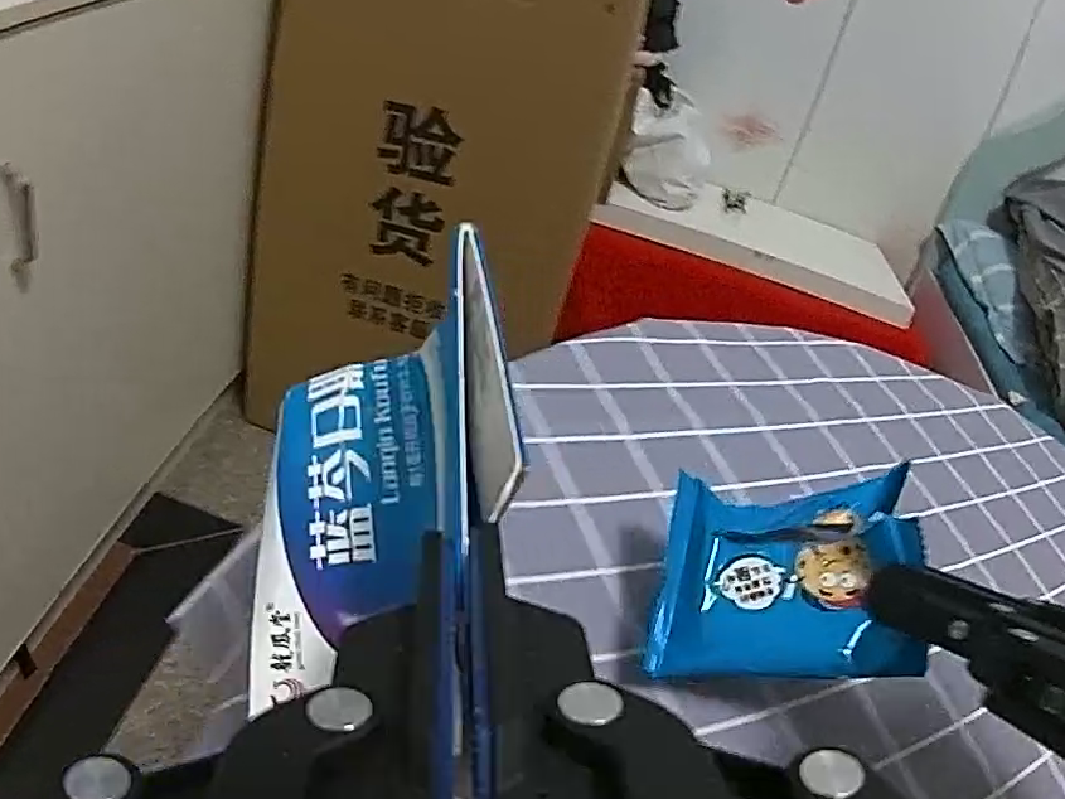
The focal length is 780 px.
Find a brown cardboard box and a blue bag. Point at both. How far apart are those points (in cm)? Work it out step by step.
Brown cardboard box: at (448, 69), depth ~ 90.5 cm
Blue bag: at (763, 586), depth ~ 22.4 cm
Offset across the image ~ 43.5 cm
Depth offset = 90.5 - 22.4 = 68.1 cm
Straight-line distance = sqrt(offset across the image**2 + depth offset**2) = sqrt(43.5**2 + 68.1**2) = 80.8 cm
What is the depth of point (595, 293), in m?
1.41
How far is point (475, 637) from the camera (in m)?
0.10
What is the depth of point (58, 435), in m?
0.78
